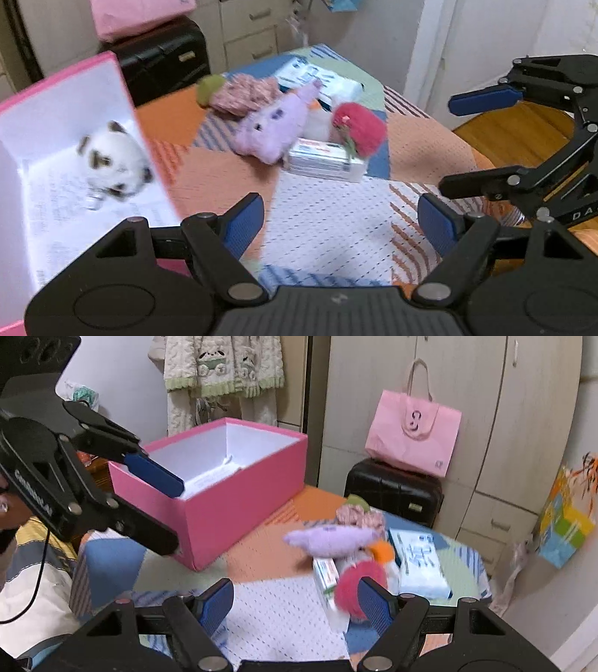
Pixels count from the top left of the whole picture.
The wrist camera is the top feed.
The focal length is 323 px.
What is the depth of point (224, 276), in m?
0.065
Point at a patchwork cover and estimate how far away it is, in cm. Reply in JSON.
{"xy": [333, 224], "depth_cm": 31.1}
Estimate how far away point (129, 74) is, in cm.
76.7
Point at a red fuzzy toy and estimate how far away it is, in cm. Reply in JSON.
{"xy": [359, 129], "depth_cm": 31.1}
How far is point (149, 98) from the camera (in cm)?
84.8
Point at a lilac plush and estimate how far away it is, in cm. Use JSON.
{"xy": [273, 124], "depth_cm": 30.8}
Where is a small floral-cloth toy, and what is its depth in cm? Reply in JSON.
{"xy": [243, 92], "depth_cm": 38.3}
